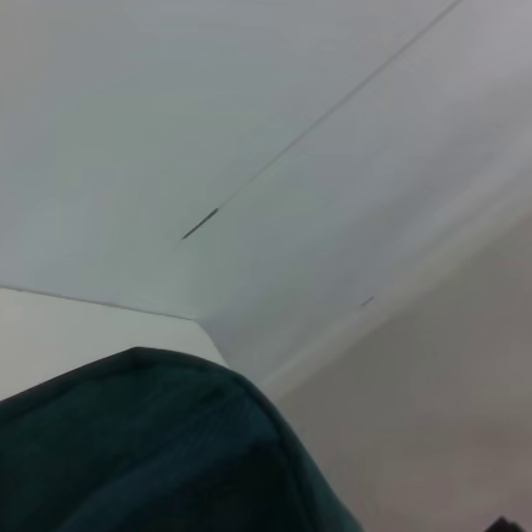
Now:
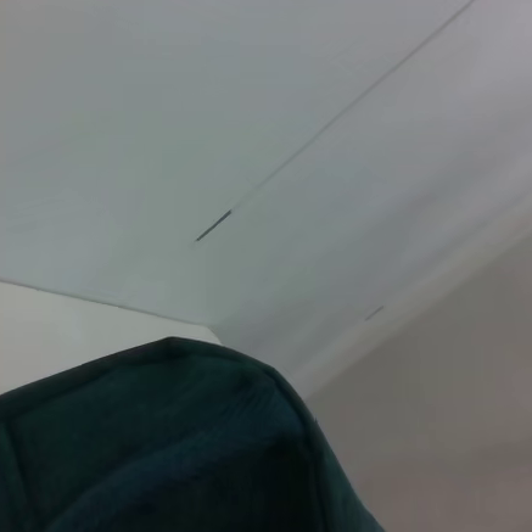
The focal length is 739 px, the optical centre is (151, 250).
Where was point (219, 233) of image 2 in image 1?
[206, 230]
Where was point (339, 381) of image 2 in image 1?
[328, 369]
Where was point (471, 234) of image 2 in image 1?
[462, 224]
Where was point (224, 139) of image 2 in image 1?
[210, 138]
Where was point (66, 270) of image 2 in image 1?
[49, 271]
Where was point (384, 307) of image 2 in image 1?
[374, 297]
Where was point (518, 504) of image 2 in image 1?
[505, 492]
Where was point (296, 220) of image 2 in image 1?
[285, 216]
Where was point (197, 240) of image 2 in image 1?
[184, 238]
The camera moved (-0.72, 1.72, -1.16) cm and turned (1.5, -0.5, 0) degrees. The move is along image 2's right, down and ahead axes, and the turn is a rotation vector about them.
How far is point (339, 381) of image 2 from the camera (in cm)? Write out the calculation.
Match in image 1: (328, 369)
Lens distortion: small
Corrected for the turn = (328, 369) rotated by (-1.5, 0.5, 0) degrees = (336, 389)
Shift in y = 389 - 381 = 8 px, too small to triangulate
Depth by eye ~ 162.7 cm
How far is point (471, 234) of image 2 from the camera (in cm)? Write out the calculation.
Match in image 1: (462, 224)
Lens distortion: small
Corrected for the turn = (462, 224) rotated by (-1.5, 0.5, 0) degrees = (469, 243)
Shift in y = 243 - 234 = 9 px, too small to triangulate
Depth by eye ~ 127.5 cm
